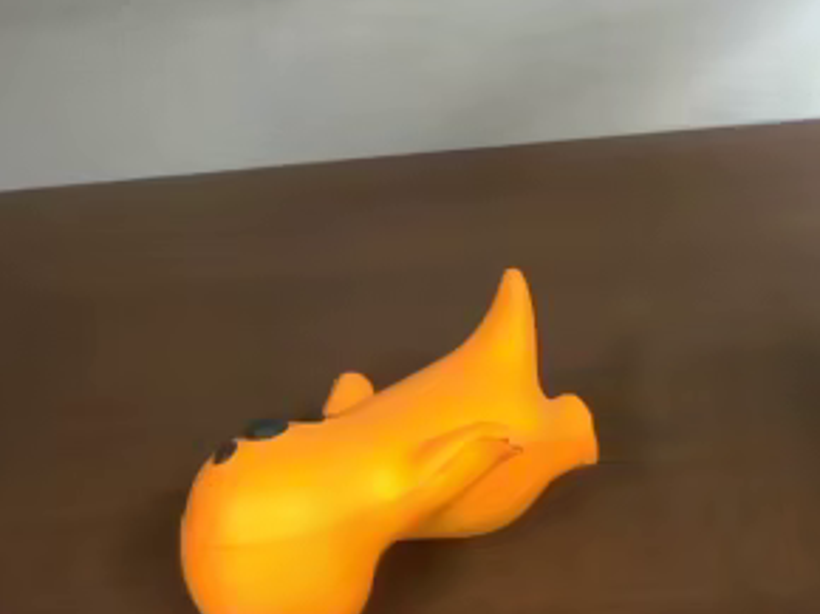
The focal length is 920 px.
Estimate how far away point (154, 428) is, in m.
0.400
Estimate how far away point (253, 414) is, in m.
0.402
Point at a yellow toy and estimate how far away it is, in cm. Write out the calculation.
Pixel: (428, 456)
Edge pixels: (190, 593), (539, 383)
Apparent size = sqrt((539 - 190)**2 + (593 - 383)**2) = 407 px
Real size ~ 12.8 cm
Distance from the camera = focal length * real size / apparent size = 920 * 12.8 / 407 = 28.9 cm
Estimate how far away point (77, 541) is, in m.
0.348
